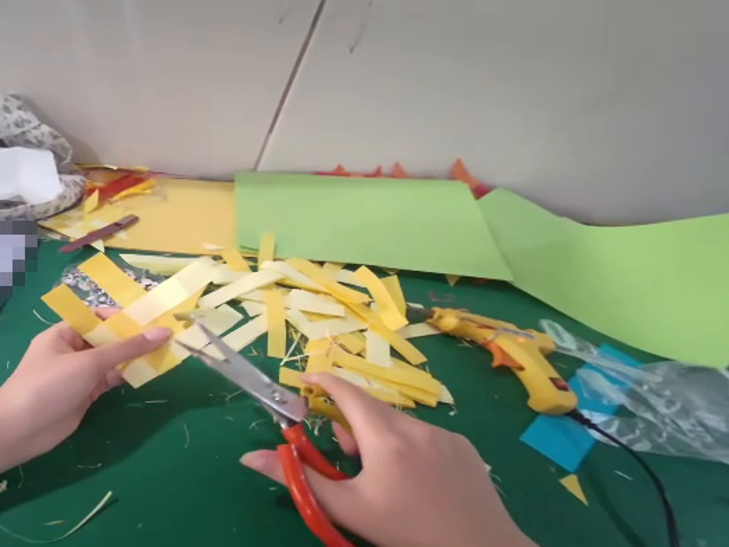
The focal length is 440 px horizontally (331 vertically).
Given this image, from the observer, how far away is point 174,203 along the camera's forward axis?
0.500 metres

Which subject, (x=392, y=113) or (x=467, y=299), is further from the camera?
(x=392, y=113)

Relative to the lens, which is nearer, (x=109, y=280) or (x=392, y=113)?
(x=109, y=280)

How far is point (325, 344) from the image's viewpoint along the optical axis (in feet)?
1.266

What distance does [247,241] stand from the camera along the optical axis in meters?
0.470

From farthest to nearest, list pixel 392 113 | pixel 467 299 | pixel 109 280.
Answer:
1. pixel 392 113
2. pixel 467 299
3. pixel 109 280

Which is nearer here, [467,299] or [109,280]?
[109,280]

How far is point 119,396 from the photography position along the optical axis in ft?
0.853

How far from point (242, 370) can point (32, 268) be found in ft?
0.884

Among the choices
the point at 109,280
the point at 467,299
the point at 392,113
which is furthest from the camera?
the point at 392,113

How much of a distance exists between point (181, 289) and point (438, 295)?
1.078ft

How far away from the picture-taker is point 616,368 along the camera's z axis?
1.744ft

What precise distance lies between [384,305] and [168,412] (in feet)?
0.814

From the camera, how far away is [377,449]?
239 millimetres

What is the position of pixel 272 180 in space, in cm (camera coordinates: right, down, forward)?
(-11.2, -16.1, 58.9)

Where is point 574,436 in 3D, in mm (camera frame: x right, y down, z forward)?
(147, 165, 422)

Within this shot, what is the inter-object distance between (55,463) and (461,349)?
0.366m

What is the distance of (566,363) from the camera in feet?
1.652

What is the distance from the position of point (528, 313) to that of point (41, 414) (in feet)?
1.607

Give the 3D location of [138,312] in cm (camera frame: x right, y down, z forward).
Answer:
(-13.2, 3.2, 24.7)

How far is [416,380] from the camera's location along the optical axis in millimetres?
387

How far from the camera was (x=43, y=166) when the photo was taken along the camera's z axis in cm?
40.2

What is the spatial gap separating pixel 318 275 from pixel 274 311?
9.3 centimetres
